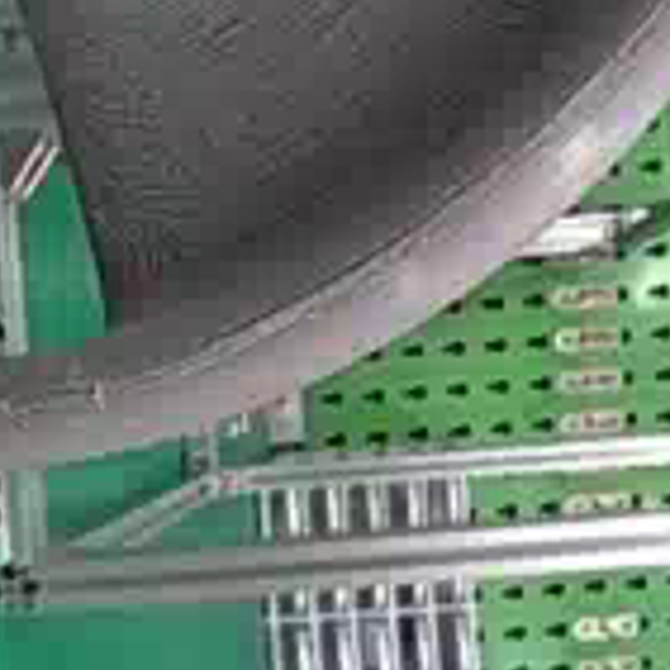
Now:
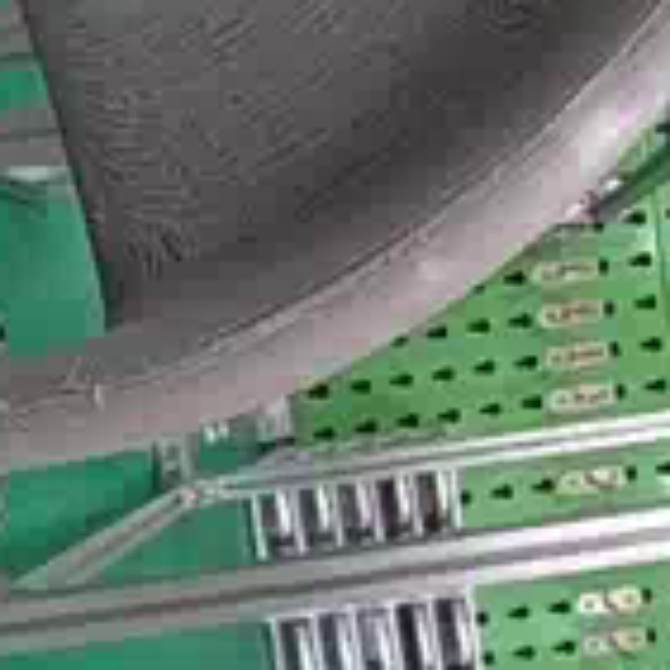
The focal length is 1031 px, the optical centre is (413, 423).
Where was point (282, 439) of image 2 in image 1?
[293, 444]
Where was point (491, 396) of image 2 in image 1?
[503, 415]
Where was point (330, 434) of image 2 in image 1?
[341, 441]
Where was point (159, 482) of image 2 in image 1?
[186, 469]
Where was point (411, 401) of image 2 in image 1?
[423, 414]
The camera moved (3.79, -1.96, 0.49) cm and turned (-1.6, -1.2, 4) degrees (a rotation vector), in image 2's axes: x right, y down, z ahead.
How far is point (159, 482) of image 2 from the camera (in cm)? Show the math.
Same point in image 1: (186, 469)
Lens distortion: small
Corrected for the turn = (186, 469) rotated by (1.6, 1.2, -4) degrees = (211, 455)
Parallax in x = 211 - 159 = 52 px
Pixels from centre = 211 - 413 = -202 px
Depth = (focal length * move right - pixels from centre * move ahead) / parallax = (1031 * 3.79 - (-202) * 0.49) / 52 = (3907.49 - (-98.98)) / 52 = 4006.47 / 52 = 77.0 cm
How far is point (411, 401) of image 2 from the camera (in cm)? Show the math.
Same point in image 1: (423, 414)
Lens distortion: small
Corrected for the turn = (423, 414) rotated by (1.6, 1.2, -4) degrees = (443, 384)
Parallax in x = 443 - 411 = 32 px
Pixels from centre = 443 - 413 = 30 px
Depth = (focal length * move right - pixels from centre * move ahead) / parallax = (1031 * 3.79 - 30 * 0.49) / 32 = (3907.49 - 14.7) / 32 = 3892.79 / 32 = 121.6 cm
